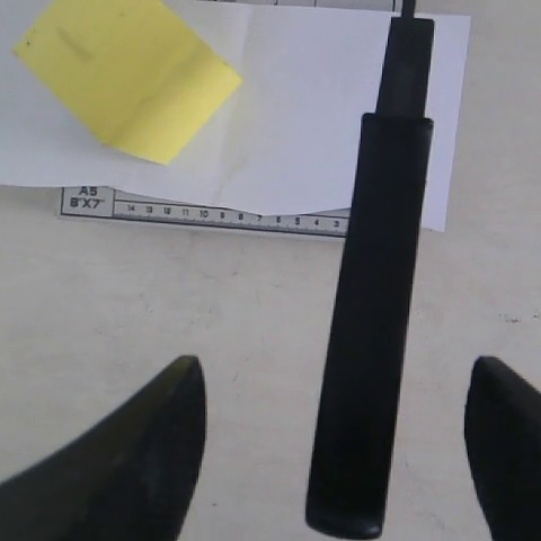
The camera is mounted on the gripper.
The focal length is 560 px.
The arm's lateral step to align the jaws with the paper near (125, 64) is nine centimetres to the left.
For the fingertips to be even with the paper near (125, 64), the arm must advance fifteen centimetres.
